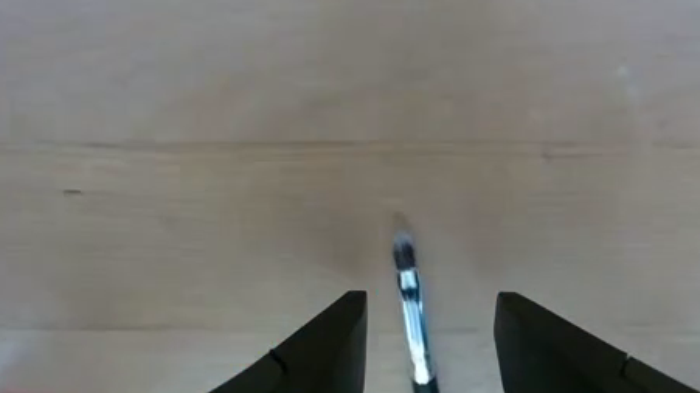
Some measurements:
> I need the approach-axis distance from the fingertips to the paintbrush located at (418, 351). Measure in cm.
0.8
